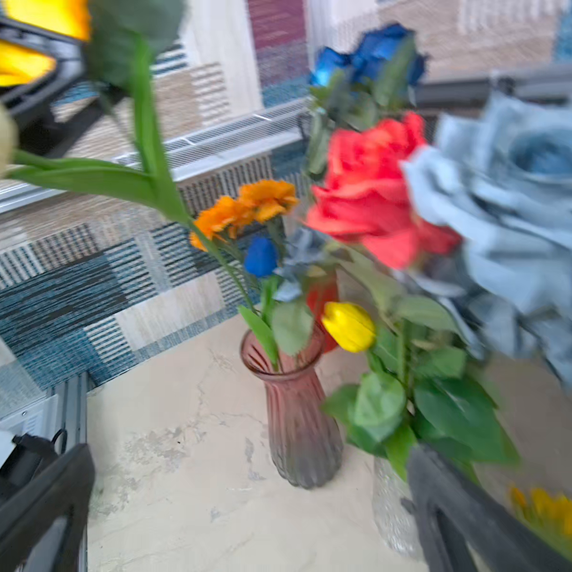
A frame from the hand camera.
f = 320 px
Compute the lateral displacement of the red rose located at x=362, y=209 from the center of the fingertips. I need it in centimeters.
right by 5.5
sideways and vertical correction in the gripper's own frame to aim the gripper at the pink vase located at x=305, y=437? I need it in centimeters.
right by 6.6 / down by 25.1
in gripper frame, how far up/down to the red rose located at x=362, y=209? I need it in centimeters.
up by 4.7
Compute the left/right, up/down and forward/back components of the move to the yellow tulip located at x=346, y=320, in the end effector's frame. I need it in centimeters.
right by 7.5 / down by 5.3 / forward by 15.7
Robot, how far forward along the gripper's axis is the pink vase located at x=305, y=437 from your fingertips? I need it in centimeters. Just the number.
21.6
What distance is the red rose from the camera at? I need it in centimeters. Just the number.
16.1
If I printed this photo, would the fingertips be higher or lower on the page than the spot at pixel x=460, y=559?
higher
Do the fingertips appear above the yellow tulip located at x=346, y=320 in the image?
no
